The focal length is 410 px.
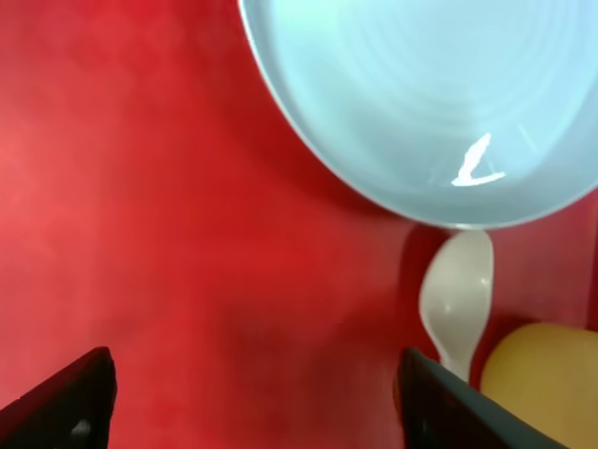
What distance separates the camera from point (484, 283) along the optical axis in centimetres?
17.4

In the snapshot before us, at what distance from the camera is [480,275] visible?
17.3 centimetres

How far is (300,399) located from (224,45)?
14.2 cm

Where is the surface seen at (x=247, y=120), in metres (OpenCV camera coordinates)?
(-0.020, -0.039, 0.150)

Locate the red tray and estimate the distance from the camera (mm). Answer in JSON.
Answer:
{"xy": [110, 225], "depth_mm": 140}

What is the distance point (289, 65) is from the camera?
147 millimetres

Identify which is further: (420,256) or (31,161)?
(420,256)

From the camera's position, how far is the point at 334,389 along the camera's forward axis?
6.77 inches

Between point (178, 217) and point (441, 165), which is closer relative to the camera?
point (178, 217)

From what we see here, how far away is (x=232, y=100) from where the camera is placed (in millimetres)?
148

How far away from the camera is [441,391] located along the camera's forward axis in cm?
7.6

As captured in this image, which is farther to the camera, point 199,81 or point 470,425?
point 199,81

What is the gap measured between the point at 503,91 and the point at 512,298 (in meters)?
0.091

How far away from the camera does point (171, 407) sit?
0.153 meters

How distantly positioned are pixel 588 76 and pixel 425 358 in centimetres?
16.6

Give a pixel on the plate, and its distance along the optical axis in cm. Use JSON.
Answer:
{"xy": [446, 101], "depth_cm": 17.0}

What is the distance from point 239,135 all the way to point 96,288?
0.077 metres

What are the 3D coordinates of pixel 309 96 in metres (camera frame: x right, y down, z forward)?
(0.003, -0.047, 0.151)

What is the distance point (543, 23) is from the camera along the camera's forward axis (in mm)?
178
